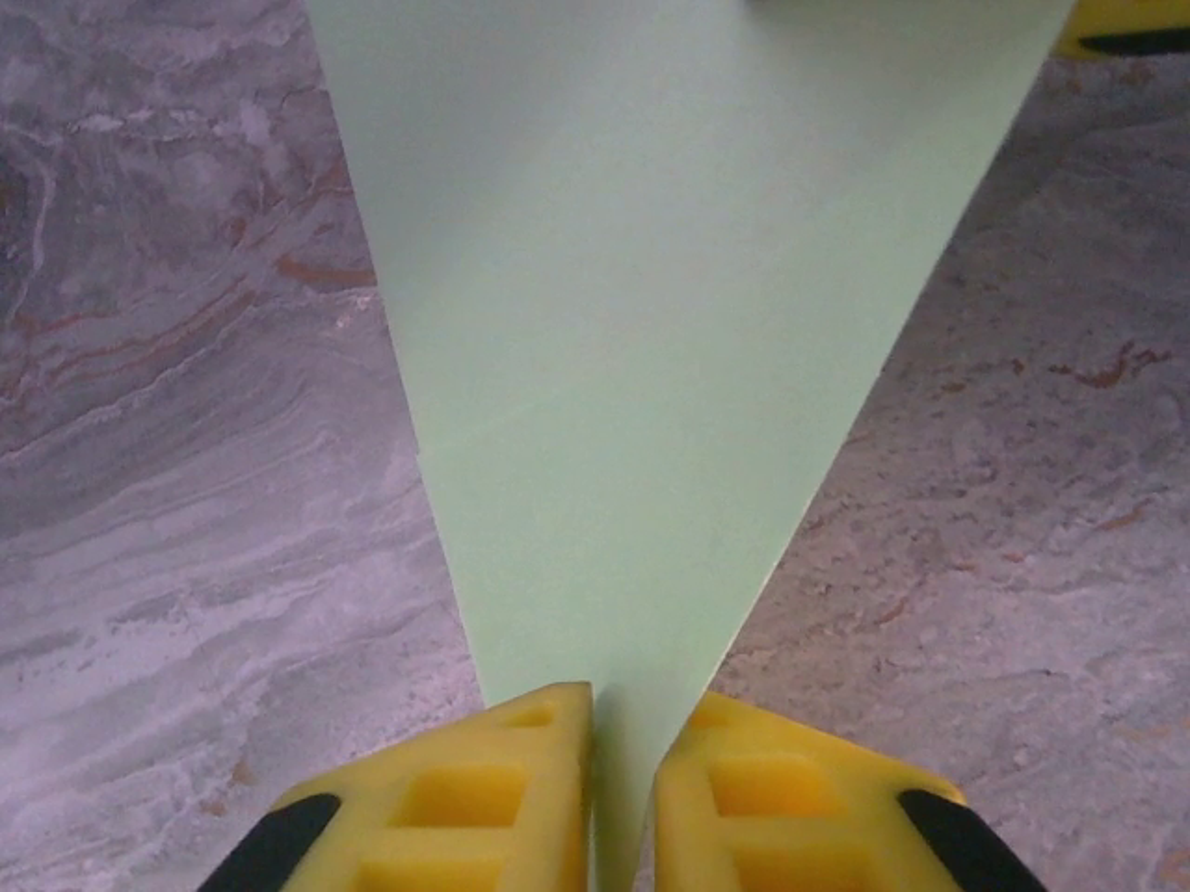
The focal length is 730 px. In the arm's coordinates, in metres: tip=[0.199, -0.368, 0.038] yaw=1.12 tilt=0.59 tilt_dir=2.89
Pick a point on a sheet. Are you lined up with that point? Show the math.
Sheet: pixel (651, 335)
Spot straight below the gripper: (631, 690)
Offset right in the image: about 0.004 m
Offset up in the image: about 0.053 m
Image right, in the arm's axes = (cos(yaw), sin(yaw)) = (cos(1.12), sin(1.12)) = (0.436, 0.900)
Image up, in the arm's axes = (-sin(yaw), cos(yaw)) = (-0.900, 0.436)
Move = offset right * image right + offset up * image up = 0.004 * (0.436, 0.900) + 0.053 * (-0.900, 0.436) = (-0.046, 0.027) m
Target = tip + move = (0.199, -0.368) + (-0.046, 0.027) = (0.153, -0.341) m
Length of the move = sqrt((-0.046)^2 + 0.027^2) = 0.053 m
Lined up (within 0.02 m)? 0.053 >= 0.02, so no
